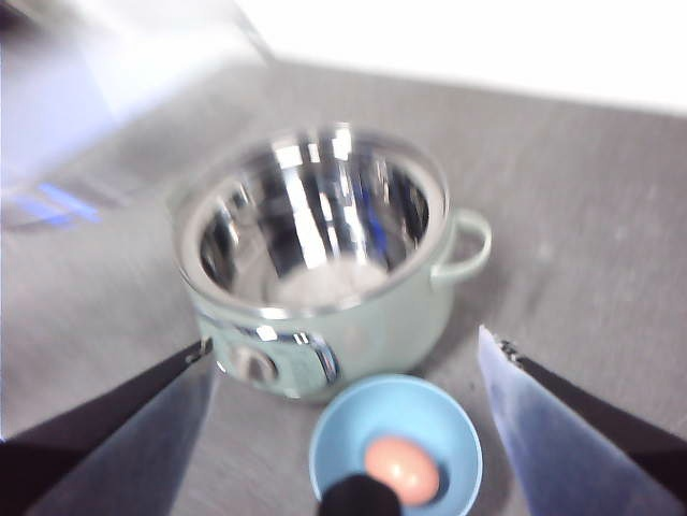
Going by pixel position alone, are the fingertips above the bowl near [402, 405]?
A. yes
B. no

A.

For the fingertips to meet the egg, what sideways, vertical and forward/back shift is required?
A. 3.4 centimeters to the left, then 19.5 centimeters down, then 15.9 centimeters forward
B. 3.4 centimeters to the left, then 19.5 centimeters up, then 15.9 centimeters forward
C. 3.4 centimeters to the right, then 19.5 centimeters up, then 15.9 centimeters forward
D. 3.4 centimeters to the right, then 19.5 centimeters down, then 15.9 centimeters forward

D.

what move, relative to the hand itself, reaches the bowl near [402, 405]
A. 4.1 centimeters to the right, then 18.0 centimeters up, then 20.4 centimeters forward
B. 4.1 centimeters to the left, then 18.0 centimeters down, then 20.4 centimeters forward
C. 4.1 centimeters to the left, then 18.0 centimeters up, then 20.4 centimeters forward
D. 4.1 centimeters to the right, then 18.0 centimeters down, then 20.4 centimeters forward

D.

